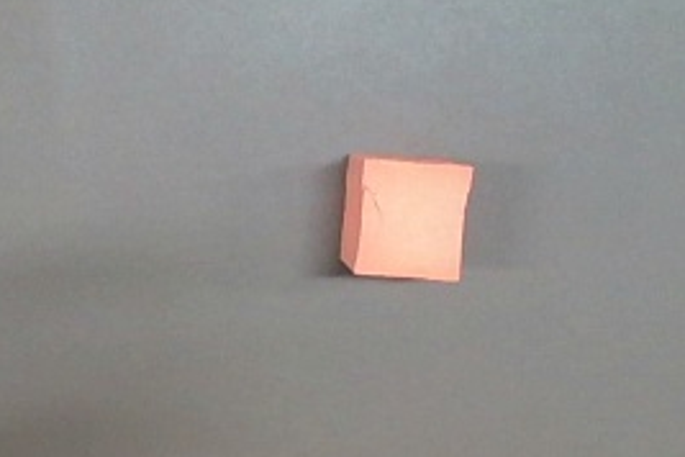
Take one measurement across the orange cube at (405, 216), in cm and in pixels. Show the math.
Physical size ≈ 6.4 cm
Edges: (401, 278), (409, 157)
Apparent size = √((409 − 401)² + (278 − 157)²) = 121 px
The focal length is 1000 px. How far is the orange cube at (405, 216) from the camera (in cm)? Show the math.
Distance = focal length × physical size / apparent size = 1000 × 6.4 / 121 = 52.9 cm
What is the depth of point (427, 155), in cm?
58.0
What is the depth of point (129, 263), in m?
0.598
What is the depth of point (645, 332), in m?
0.603
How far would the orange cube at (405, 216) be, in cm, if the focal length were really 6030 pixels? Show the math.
Distance = focal length × physical size / apparent size = 6030 × 6.4 / 121 = 318.9 cm
